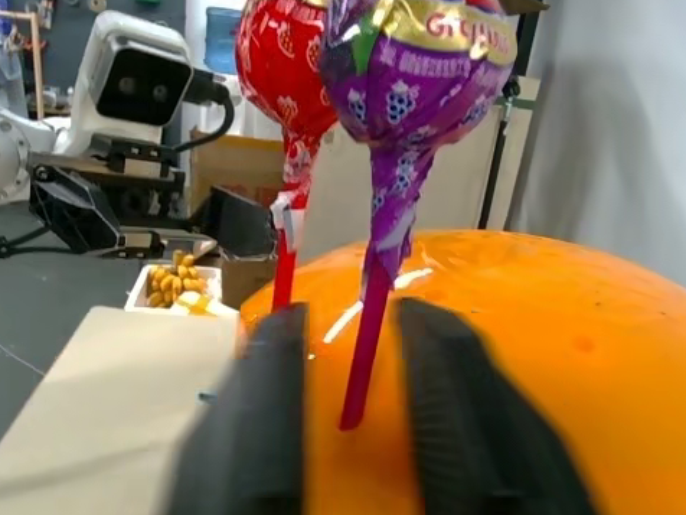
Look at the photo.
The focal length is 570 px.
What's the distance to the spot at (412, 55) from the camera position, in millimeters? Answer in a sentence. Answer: The range from the camera to the spot at (412, 55) is 80 mm.
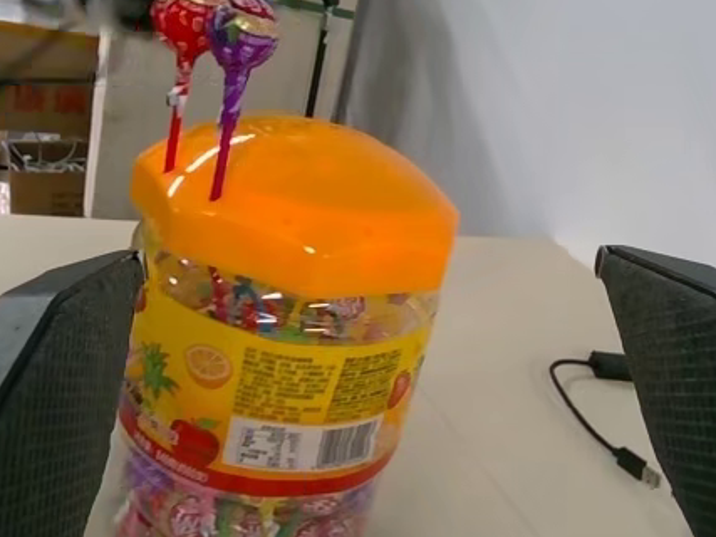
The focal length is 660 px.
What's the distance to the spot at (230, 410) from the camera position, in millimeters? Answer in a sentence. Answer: The range from the camera to the spot at (230, 410) is 259 mm.
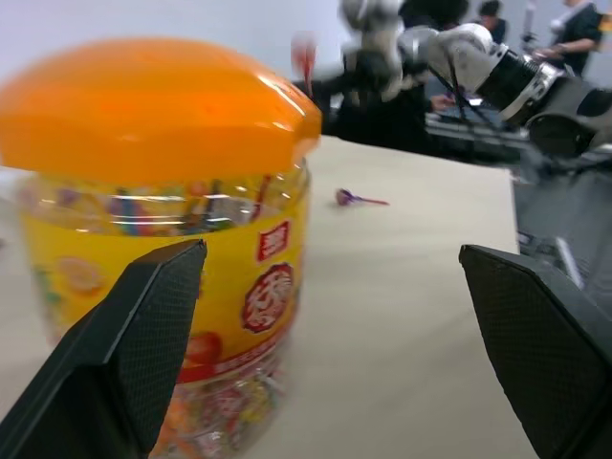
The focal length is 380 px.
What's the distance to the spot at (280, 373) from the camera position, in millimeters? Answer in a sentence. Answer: The range from the camera to the spot at (280, 373) is 220 mm.
